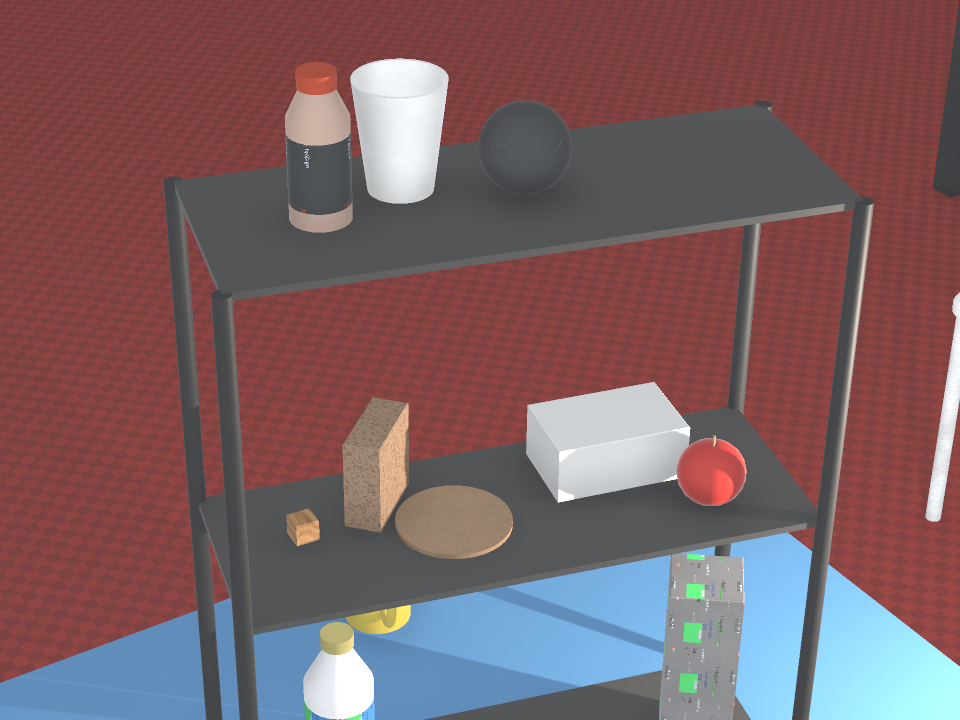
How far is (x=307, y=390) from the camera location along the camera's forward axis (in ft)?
13.547

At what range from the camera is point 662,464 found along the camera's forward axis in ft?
5.816

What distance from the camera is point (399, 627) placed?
6.881ft

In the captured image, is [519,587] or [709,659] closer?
[709,659]

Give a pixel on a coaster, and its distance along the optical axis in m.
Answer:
(453, 522), 1.723 m

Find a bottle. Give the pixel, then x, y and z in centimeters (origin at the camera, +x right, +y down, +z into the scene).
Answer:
(318, 152), at (-11.8, -15.2, 149.0)

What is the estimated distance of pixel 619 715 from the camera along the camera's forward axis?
197.8 centimetres

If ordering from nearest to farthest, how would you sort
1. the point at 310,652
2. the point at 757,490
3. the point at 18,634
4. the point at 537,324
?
1. the point at 757,490
2. the point at 310,652
3. the point at 18,634
4. the point at 537,324

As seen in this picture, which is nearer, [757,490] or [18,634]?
[757,490]

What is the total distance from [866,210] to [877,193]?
11.187ft

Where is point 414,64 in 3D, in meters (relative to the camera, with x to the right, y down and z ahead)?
(-0.051, -0.228, 1.568)

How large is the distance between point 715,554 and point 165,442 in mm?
2157

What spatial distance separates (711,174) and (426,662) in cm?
67.3

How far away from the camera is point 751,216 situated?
1554 millimetres

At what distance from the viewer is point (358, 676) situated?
1.808 metres

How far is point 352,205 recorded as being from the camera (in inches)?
61.52

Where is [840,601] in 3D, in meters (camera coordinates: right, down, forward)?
(0.380, 0.255, 2.144)

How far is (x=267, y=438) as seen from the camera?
3.979 metres

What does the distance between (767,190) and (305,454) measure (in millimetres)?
2429
